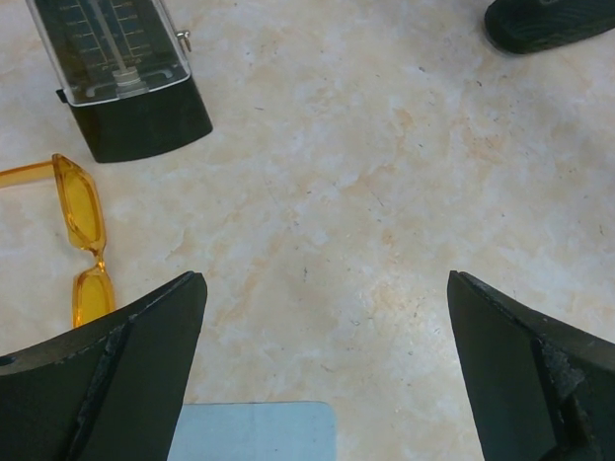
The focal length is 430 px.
### The surface at (271, 328) is less than 0.5 m from camera, true? Write 1 for yes and 0 for no.
1

### Measure how far the surface at (36, 233) and the surface at (77, 201) are from each other. Give it in m. Reply in plain English.
~0.049 m

### Which is nearest the camera out of the surface at (309, 89) and the surface at (36, 233)? Reply in plain English.
Should be the surface at (36, 233).

